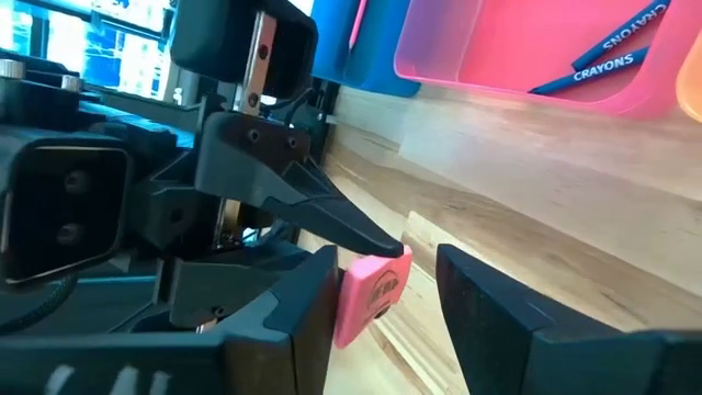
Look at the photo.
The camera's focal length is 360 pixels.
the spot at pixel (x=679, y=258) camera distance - 18.4 cm
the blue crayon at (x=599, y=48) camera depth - 22.3 cm
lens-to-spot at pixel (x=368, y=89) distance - 34.2 cm
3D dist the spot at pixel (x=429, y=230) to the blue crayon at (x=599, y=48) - 18.8 cm
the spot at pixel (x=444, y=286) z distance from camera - 9.8 cm
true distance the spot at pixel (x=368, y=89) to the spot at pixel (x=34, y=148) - 27.5 cm
